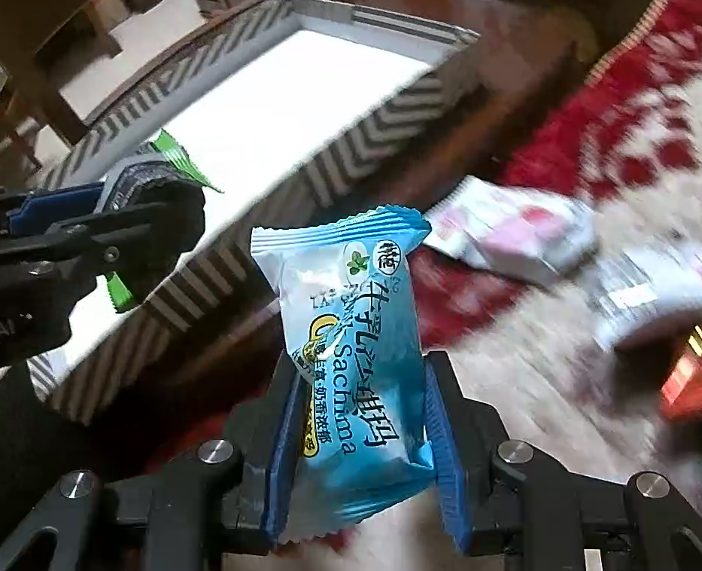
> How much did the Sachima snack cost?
I can't tell its price from the photo.
> Is the distance from the camera to the spot at (314, 153) smaller than the distance from the camera to the light-blue plastic Sachima wrapper at (360, 366)? Write 1 for yes and 0 for no.
0
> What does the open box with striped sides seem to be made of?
It seems to be made of cardboard.
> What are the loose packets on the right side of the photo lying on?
They are lying on a red and cream patterned fabric that looks like a carpet or rug.
> How much is the distance from the light-blue plastic Sachima wrapper at (360, 366) to the chevron-striped cardboard box at (367, 125) in cm? Digits only.
16.7
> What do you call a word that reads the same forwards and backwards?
A palindrome
> Please tell me the depth of the spot at (521, 367) as seen from the camera. In cm, please. Digits only.
18.6
